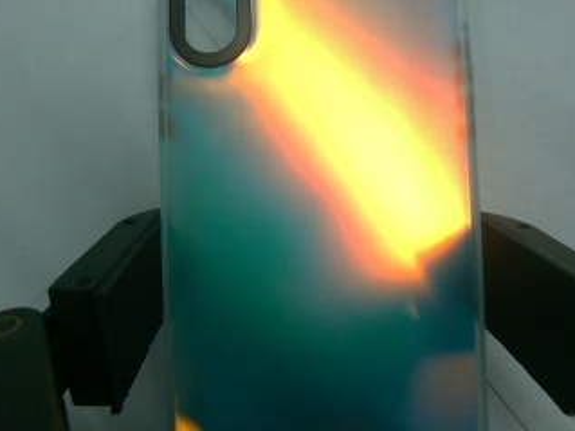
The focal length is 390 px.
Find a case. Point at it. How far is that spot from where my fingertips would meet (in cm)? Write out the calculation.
Where the fingertips would meet: at (313, 237), depth ≈ 11.2 cm
Case: at (316, 222), depth ≈ 8.4 cm
Forward = object depth − fingertip depth = 8.4 − 11.2 = -2.8 cm
Right of the fingertips ≈ -0.2 cm
Down from the fingertips ≈ -0.5 cm
Total distance = √(forward² + right² + down²) = √((-2.8)² + (-0.2)² + (-0.5)²) = 2.9 cm
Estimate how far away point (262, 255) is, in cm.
8.4
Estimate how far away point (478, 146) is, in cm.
10.7
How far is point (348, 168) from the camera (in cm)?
8.4
